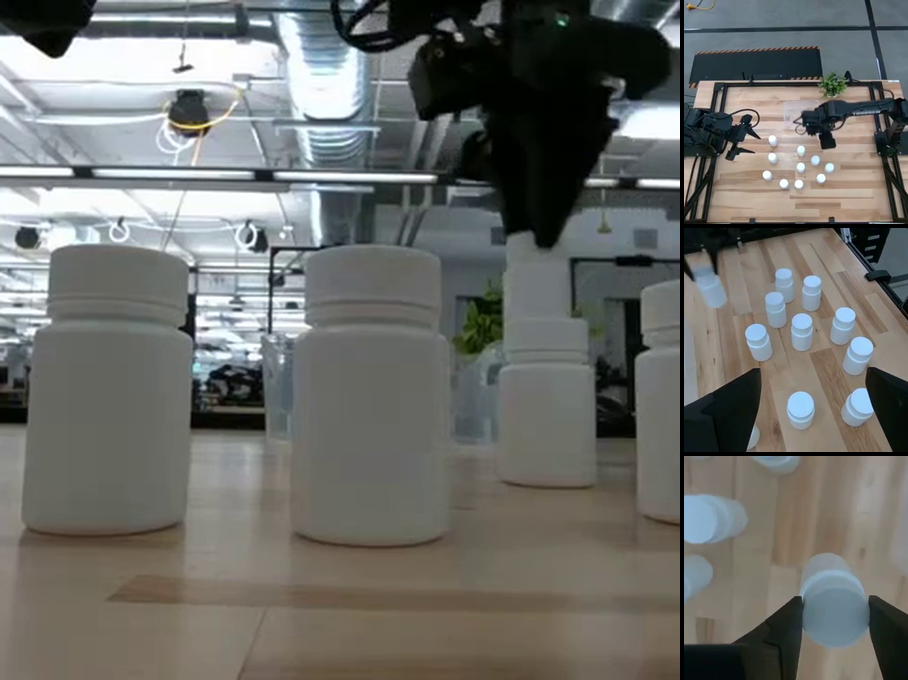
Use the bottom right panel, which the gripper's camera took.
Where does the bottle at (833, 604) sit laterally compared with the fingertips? Left: 0.2 cm
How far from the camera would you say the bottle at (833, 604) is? 9.9 cm
